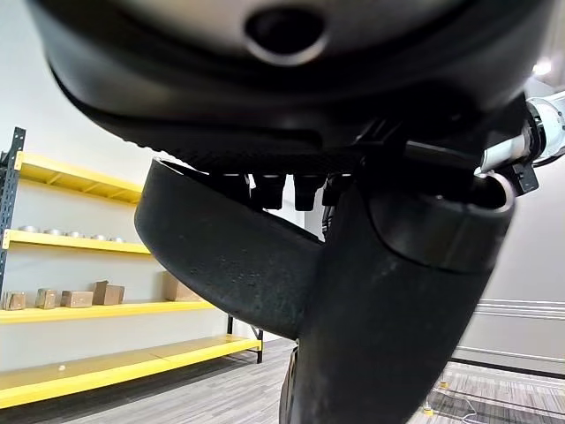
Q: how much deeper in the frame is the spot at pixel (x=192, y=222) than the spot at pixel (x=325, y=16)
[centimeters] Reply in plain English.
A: 5.8 cm, approximately.
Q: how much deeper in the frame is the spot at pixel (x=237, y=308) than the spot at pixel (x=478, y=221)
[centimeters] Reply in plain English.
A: 3.2 cm, approximately.
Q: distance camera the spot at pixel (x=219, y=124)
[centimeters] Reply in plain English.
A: About 6.1 cm from the camera.
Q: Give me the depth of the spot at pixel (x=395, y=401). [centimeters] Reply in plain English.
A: It's roughly 7.4 cm from the lens.
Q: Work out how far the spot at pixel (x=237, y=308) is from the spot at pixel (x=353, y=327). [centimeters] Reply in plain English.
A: roughly 4.3 cm
